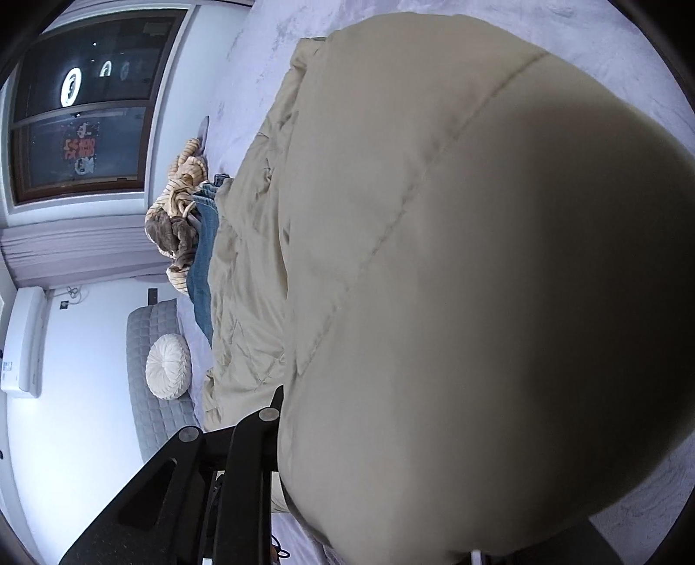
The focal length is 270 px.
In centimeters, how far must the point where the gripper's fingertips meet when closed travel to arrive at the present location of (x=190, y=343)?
138.6

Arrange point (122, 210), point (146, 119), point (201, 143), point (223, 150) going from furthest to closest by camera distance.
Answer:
1. point (122, 210)
2. point (146, 119)
3. point (201, 143)
4. point (223, 150)

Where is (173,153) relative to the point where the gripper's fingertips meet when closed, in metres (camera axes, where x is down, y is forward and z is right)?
(-0.983, 1.194, -1.105)

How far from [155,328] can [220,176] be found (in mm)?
1416

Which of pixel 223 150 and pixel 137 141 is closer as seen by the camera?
pixel 223 150

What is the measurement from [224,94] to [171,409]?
60.57 inches

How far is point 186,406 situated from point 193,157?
1251 millimetres

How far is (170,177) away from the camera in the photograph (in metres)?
0.885

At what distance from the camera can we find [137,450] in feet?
3.363

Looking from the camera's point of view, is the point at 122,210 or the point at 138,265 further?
the point at 138,265

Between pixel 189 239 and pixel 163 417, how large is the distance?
1.124 m

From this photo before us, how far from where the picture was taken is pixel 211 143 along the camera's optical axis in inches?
30.85

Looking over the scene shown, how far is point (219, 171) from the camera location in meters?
0.612

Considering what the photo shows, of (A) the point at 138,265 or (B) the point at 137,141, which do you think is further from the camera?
(A) the point at 138,265

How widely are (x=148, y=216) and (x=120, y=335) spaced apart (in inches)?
50.28

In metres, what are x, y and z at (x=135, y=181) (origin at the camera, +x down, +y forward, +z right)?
(-0.868, 1.428, -1.541)

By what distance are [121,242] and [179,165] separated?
1129 millimetres

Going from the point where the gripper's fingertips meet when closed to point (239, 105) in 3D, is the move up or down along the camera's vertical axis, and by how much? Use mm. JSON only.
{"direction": "up", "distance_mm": 505}

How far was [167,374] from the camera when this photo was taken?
1.151 metres

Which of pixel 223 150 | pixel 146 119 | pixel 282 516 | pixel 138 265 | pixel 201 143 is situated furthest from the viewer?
pixel 138 265

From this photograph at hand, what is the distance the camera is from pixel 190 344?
1.241 metres

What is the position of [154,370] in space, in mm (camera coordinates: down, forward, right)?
(412, 1184, -1033)

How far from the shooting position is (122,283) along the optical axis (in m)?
1.778

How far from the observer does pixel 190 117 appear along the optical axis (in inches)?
46.44

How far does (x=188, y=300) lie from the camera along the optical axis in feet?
4.279

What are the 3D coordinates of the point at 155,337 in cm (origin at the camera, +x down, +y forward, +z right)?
(26.2, 142.8, -120.6)
